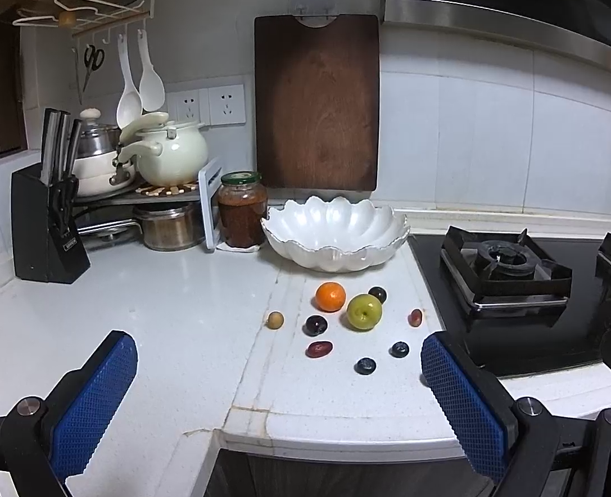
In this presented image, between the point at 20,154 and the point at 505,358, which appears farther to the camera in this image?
the point at 20,154

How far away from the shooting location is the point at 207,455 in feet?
0.931

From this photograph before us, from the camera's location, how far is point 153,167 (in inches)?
25.13

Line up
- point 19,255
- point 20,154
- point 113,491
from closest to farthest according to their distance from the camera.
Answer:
1. point 113,491
2. point 19,255
3. point 20,154

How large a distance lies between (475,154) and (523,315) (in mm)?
426

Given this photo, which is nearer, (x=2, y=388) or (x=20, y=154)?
(x=2, y=388)

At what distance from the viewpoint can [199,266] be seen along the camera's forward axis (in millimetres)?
637

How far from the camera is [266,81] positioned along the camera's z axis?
0.683m

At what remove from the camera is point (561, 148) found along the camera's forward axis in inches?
27.19

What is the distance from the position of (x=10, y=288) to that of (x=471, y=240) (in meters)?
0.942

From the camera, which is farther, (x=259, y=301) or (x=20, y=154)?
(x=20, y=154)

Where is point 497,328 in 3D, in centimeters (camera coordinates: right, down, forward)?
(28.1, 11.7, 44.0)

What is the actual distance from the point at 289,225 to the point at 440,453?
544 mm

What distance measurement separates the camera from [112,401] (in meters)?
0.086

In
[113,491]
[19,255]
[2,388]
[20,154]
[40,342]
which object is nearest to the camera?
[113,491]

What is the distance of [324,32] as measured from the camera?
627mm

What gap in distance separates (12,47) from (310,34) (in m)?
0.745

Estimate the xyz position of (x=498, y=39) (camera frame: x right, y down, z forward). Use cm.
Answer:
(46.1, -47.5, 60.3)

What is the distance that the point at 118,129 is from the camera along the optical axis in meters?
0.644

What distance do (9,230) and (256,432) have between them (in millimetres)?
699

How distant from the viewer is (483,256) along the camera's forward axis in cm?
54.6

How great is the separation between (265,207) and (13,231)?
53.4 centimetres

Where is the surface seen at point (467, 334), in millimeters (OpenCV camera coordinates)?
(227, 120, 433)
